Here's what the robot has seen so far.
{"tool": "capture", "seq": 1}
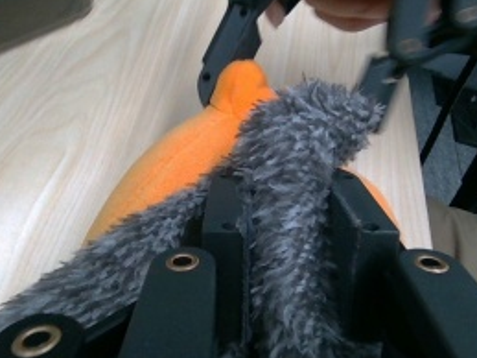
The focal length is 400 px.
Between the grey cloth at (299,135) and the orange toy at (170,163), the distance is 4.0 cm.
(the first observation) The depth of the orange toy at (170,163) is 11.8 cm.
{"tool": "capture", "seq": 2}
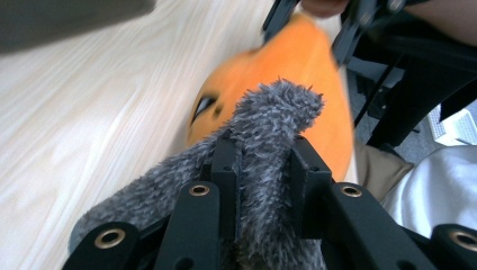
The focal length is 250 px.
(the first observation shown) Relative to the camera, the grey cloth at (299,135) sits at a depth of 10.0 cm.
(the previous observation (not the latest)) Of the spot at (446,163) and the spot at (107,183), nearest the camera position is the spot at (107,183).
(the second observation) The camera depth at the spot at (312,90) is 12.4 cm.
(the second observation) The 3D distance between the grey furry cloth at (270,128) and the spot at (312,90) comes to 4.4 cm.
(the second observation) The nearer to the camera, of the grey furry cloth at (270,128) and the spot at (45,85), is the grey furry cloth at (270,128).
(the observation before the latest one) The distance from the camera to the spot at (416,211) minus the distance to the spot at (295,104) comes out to 15.1 cm.
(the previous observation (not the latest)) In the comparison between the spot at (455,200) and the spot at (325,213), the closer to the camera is the spot at (325,213).
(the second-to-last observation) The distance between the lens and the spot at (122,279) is 8.7 cm.
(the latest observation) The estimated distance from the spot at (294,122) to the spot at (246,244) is 4.8 cm.
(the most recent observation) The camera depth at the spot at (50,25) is 25.9 cm.
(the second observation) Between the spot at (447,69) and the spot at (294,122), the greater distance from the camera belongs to the spot at (447,69).
